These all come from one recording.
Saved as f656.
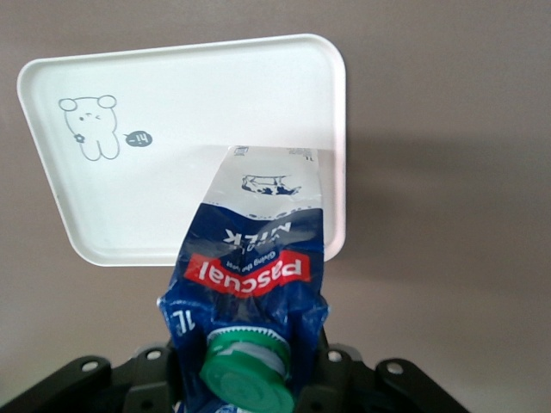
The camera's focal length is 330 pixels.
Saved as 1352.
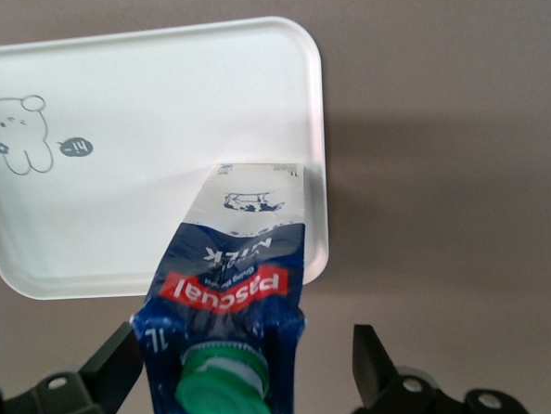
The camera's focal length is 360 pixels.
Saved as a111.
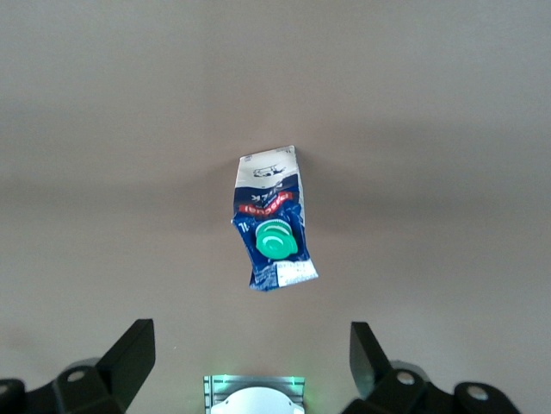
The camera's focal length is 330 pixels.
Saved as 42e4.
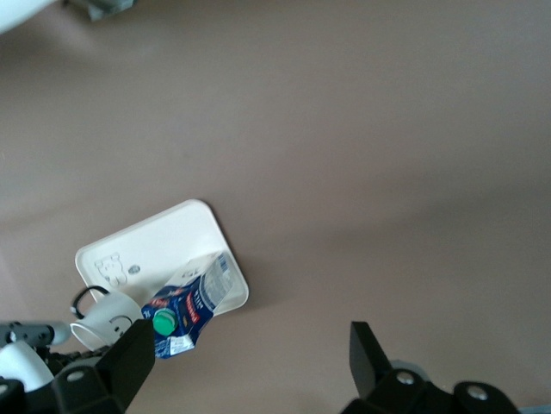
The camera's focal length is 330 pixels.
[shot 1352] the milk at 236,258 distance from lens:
15.5 centimetres
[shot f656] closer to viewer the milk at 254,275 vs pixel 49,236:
the milk at 254,275
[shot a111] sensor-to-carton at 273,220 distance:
28.0 centimetres
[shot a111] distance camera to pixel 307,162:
45.4 centimetres
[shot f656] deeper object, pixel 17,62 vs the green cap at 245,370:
pixel 17,62
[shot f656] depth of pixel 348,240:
35.4 centimetres
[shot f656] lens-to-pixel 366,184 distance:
32.9 centimetres
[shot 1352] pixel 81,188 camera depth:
30.9 centimetres
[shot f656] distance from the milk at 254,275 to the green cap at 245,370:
3.5 centimetres
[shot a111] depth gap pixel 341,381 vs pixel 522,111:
21.5 centimetres
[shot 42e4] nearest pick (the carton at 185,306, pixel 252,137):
the carton at 185,306
